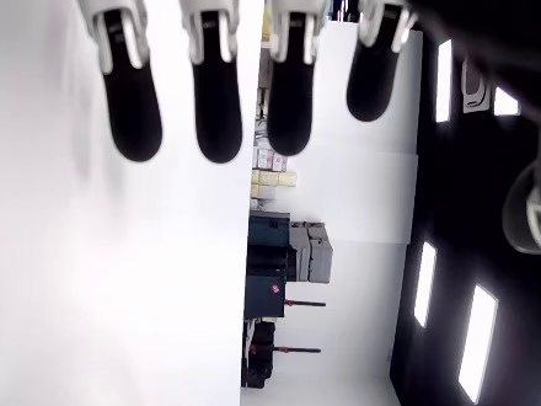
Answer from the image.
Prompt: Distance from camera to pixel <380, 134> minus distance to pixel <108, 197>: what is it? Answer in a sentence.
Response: Along the optical axis, pixel <380, 134> is offset behind pixel <108, 197> by 4.38 m.

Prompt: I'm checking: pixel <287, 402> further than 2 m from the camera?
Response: yes

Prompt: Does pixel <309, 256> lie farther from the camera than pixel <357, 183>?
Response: no

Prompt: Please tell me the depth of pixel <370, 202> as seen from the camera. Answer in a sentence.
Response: Judging by eye, pixel <370, 202> is 4.60 m from the camera.

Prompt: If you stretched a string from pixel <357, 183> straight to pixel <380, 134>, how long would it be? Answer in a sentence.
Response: The vector from pixel <357, 183> to pixel <380, 134> has a length of 0.49 m.

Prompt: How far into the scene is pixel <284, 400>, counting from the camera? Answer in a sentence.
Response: The photo places pixel <284, 400> at a depth of 4.38 m.

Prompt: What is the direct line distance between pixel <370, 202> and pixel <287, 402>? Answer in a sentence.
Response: Measured point to point, pixel <370, 202> and pixel <287, 402> are 1.97 m apart.

